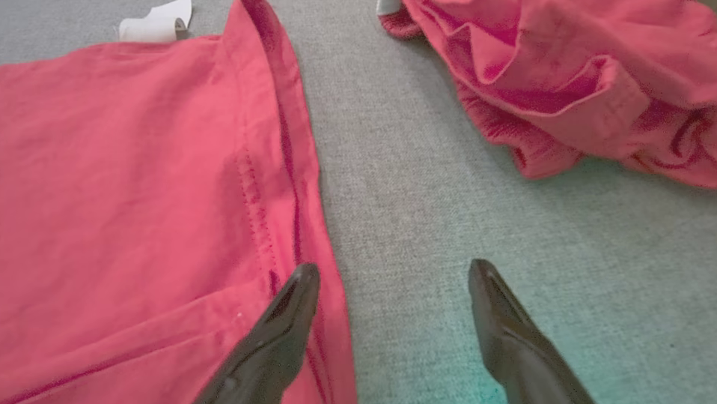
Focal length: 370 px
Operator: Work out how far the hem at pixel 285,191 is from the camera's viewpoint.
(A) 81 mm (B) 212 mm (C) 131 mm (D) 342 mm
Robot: C
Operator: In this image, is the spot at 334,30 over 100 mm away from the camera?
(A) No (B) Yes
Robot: B
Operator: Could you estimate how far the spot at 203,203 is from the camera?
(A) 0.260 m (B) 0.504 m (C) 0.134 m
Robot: C
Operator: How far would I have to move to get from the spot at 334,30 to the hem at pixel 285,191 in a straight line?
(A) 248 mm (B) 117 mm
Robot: B
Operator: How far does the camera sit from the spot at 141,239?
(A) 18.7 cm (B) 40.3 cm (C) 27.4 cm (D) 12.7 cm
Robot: D
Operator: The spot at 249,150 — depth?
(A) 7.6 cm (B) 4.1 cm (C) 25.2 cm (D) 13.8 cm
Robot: D
